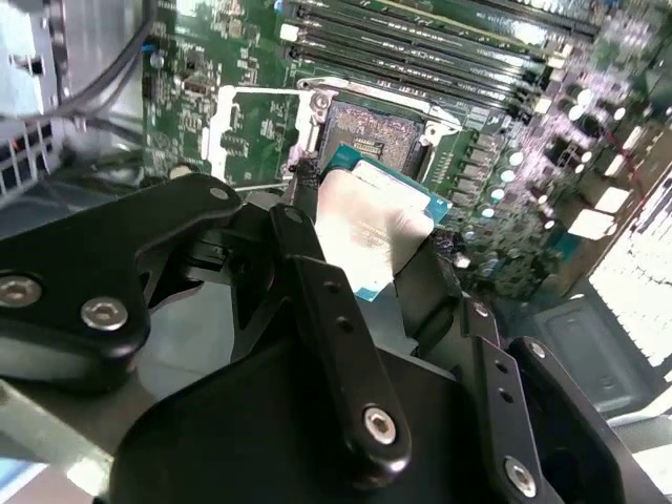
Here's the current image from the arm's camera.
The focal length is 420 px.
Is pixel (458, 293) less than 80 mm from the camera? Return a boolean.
false
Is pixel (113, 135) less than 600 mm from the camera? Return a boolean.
true
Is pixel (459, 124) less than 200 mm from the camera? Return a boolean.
false
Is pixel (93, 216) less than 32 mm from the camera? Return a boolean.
false
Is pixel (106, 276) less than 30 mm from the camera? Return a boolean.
false
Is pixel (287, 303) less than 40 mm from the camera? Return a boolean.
false
